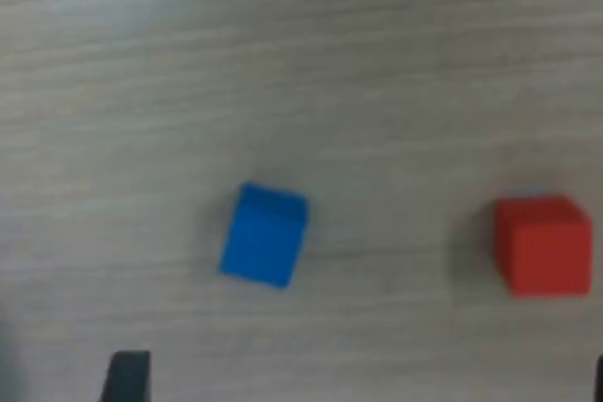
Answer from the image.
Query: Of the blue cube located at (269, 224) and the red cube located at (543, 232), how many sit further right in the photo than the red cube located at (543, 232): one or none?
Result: None
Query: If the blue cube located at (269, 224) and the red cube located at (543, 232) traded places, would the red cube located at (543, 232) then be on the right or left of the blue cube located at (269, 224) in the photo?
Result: Left
